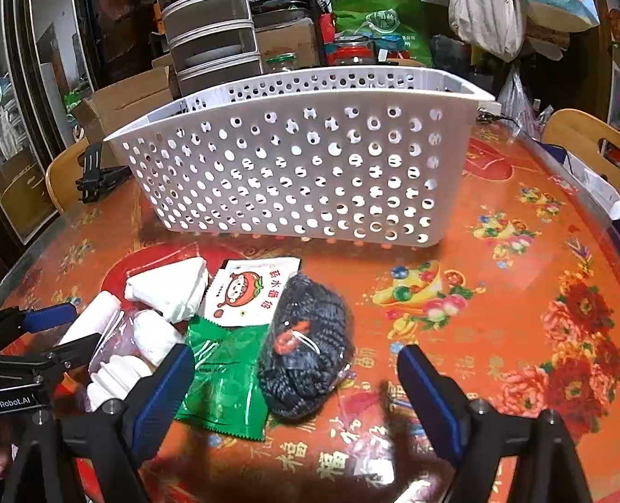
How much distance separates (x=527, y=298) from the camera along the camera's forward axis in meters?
0.162

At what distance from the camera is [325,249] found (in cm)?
22.9

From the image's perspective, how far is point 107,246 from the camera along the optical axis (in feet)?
0.935

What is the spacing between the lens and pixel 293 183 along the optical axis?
182 millimetres

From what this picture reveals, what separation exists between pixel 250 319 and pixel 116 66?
4.195 feet

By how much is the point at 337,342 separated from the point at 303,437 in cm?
5.5

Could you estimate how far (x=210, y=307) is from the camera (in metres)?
0.185

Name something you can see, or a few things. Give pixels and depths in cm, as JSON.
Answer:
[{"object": "white printed packet", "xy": [249, 296], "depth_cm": 18.6}, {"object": "red-orange patterned cloth", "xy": [506, 321], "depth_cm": 15.3}, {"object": "white folded cloth", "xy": [170, 291], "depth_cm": 17.3}, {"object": "green packet", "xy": [226, 381], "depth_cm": 13.2}, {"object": "white perforated basket", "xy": [299, 169], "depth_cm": 17.4}]

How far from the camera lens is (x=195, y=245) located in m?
0.257

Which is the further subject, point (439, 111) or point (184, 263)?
point (184, 263)

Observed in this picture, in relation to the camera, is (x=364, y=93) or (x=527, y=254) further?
(x=527, y=254)

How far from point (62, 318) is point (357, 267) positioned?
0.264 meters

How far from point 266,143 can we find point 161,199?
0.127m

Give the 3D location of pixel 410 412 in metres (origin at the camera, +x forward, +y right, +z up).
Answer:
(0.124, 0.054, -0.083)

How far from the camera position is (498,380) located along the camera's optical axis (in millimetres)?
125

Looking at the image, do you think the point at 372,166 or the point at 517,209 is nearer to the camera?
the point at 372,166

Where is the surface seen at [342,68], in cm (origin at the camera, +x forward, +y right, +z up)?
(28.4, 4.1, 21.8)

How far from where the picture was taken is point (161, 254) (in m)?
0.256
